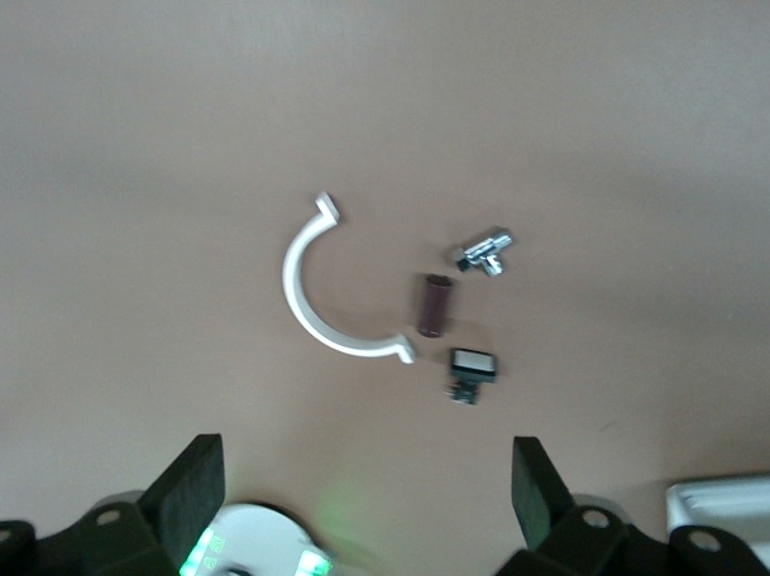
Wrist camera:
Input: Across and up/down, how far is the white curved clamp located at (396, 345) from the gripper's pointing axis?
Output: Right 0.7 centimetres, down 4.3 centimetres
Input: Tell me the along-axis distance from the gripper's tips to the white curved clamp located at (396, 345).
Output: About 36.8 centimetres
